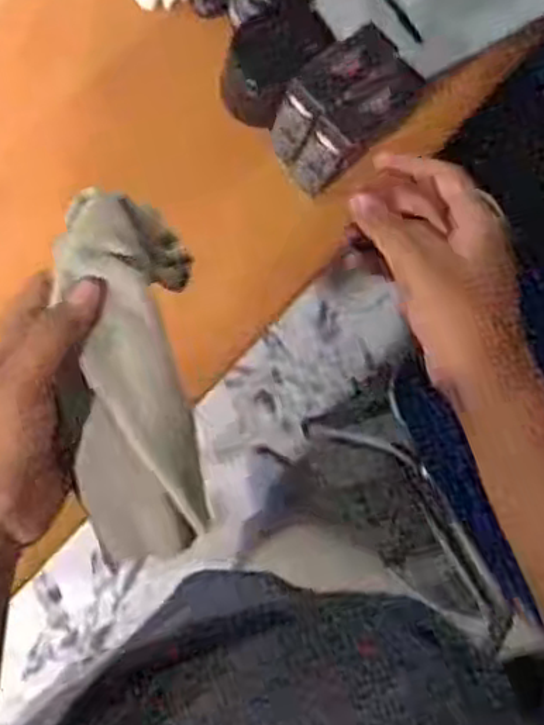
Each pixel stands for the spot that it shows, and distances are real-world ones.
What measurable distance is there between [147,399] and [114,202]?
0.10 metres

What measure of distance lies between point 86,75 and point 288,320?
819 millimetres

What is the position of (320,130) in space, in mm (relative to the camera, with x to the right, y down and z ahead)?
(48, -225, 815)

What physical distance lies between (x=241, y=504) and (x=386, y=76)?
0.99m

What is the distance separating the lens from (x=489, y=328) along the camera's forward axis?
1.707 ft

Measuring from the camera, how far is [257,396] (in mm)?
1762

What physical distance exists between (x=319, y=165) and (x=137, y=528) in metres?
0.51

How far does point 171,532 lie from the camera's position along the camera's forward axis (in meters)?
0.45

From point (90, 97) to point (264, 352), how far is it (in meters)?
0.82

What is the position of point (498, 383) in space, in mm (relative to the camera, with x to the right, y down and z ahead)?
(125, 8, 520)

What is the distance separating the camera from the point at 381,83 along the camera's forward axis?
81.1cm

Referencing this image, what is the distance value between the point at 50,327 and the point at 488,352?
9.95 inches

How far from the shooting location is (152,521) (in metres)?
0.45

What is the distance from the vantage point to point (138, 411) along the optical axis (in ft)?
1.41

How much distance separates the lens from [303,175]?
0.90 meters

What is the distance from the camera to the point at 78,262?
17.00 inches

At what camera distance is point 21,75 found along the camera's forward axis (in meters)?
1.01

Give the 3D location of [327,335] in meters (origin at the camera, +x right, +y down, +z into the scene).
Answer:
(0.105, -0.061, 1.752)
